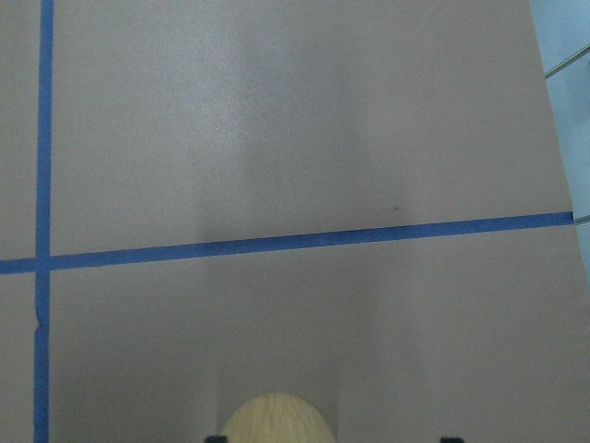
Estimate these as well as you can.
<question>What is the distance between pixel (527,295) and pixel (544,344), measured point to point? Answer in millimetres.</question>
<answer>37 mm</answer>
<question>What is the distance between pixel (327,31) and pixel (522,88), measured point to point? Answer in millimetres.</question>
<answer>167 mm</answer>
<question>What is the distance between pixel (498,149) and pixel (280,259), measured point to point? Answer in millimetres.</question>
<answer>196 mm</answer>
